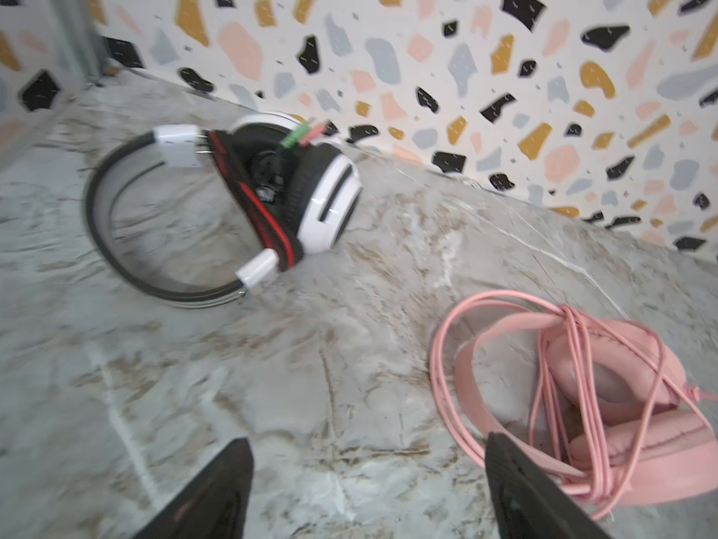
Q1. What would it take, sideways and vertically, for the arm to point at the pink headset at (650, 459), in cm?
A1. 20.4 cm to the right and 11.6 cm down.

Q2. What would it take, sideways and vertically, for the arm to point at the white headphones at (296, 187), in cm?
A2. 5.9 cm to the left and 4.0 cm up.

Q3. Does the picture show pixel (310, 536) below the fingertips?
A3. Yes.

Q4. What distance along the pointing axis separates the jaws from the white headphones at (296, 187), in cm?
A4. Close to 20.2 cm.

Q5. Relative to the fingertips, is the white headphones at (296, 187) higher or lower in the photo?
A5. In the photo, the white headphones at (296, 187) appears higher than the fingertips.

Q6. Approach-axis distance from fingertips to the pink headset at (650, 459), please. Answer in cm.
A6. Around 7.8 cm forward.

